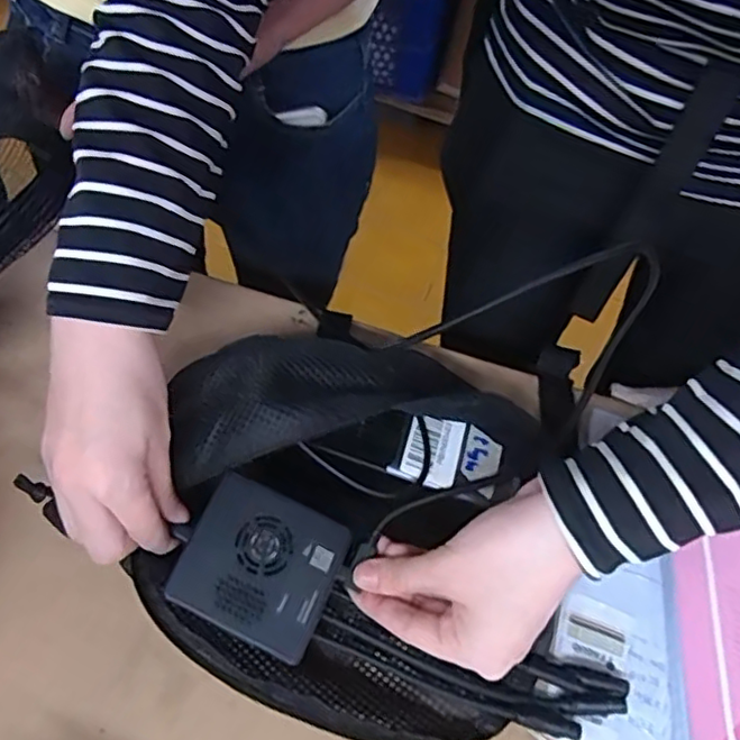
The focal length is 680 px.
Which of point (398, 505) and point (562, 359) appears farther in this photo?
point (562, 359)

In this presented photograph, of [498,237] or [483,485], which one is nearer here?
[483,485]

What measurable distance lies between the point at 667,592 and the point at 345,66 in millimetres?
430

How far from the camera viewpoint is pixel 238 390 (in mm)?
380

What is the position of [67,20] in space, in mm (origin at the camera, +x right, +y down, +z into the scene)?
(-228, -264, 480)

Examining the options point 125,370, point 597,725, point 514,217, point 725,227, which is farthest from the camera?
point 514,217

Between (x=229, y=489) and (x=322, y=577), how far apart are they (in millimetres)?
66

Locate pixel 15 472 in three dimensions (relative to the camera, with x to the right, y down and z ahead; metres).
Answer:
(-0.229, 0.066, 0.420)

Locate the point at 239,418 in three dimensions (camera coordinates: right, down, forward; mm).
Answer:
(-72, 26, 370)

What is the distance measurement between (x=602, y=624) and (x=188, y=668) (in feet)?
0.774

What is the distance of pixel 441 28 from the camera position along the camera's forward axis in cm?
148.0

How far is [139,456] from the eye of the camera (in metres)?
0.329

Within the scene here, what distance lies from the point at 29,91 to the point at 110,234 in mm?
131

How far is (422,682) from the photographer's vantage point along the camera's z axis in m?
0.382

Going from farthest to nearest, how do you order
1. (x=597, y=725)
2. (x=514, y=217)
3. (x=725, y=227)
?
(x=514, y=217)
(x=725, y=227)
(x=597, y=725)

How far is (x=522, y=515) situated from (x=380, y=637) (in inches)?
4.71

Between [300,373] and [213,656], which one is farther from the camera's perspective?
[300,373]

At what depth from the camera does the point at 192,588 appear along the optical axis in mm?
341

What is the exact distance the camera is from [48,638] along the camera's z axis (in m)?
0.365

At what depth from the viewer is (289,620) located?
1.121ft

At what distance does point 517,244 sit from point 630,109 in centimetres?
14.4

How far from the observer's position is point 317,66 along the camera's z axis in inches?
20.66

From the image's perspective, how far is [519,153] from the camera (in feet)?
1.765
